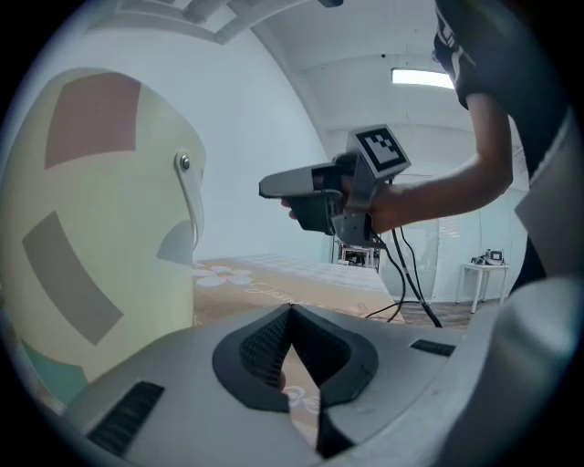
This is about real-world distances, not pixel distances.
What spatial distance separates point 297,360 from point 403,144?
340.7 centimetres

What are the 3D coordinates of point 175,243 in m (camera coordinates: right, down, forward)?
(-0.080, 0.008, 0.078)

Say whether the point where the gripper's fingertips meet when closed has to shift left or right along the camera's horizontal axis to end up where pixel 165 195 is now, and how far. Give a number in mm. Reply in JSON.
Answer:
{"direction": "left", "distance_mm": 82}

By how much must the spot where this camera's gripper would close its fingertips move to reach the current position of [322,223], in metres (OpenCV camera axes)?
(0.039, -0.068, 0.098)

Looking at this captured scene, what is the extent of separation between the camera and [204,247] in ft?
1.626

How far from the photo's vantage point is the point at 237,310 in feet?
0.605

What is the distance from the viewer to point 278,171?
3.035 feet

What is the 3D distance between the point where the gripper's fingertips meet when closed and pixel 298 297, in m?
0.164

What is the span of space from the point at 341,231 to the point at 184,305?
0.600ft

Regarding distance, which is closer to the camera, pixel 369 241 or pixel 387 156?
pixel 387 156

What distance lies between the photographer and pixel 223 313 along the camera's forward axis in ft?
0.553

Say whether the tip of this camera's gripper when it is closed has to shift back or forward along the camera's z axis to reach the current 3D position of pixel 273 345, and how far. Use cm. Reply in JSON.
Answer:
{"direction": "back", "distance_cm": 3.5}

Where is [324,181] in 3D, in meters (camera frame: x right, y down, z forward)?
(0.039, -0.062, 0.160)

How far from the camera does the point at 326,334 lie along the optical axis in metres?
0.064

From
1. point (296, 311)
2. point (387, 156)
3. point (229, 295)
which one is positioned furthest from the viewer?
point (229, 295)

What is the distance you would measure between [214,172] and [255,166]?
0.275 meters

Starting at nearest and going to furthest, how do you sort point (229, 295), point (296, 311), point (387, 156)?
point (296, 311), point (387, 156), point (229, 295)

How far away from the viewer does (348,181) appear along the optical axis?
0.501 ft

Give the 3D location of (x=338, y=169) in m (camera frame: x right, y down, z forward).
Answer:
(0.056, -0.076, 0.151)

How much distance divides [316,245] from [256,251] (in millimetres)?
1112

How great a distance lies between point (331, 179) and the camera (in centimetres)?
15.7

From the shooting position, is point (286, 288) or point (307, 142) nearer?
point (286, 288)

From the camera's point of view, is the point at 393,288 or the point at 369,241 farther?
the point at 393,288

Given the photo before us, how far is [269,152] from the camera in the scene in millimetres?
816

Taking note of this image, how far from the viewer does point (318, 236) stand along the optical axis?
71.33 inches

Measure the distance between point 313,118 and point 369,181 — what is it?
8.636 ft

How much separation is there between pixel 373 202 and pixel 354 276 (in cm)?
35.7
